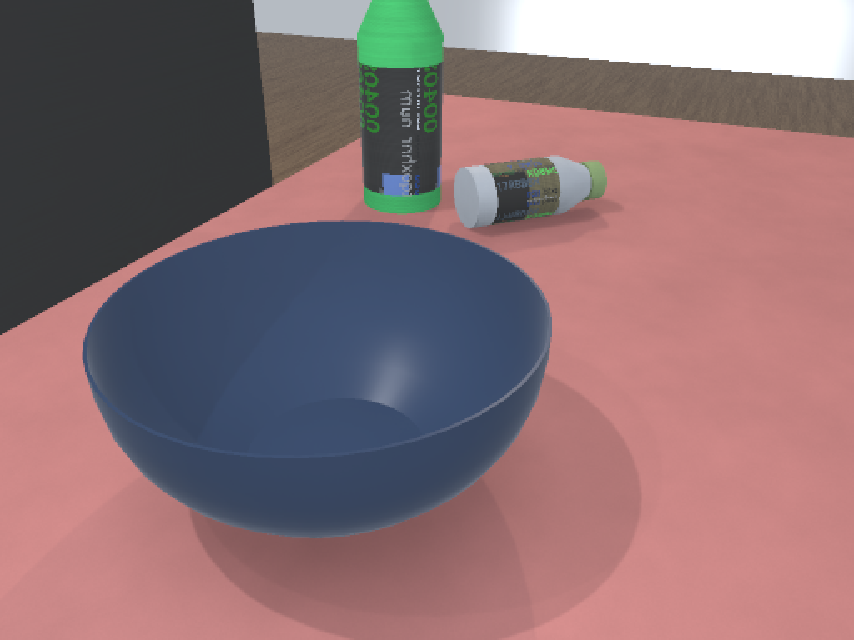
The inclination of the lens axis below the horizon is 31 degrees.
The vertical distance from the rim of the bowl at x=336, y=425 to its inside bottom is 7.4 cm.
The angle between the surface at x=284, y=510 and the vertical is 15 degrees.
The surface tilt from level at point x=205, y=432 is 39 degrees.
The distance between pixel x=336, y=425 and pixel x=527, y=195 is 26.5 cm.
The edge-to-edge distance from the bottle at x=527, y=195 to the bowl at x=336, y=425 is 16.9 cm.
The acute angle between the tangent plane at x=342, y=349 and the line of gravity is 49 degrees.
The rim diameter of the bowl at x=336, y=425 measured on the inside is 17.3 cm.
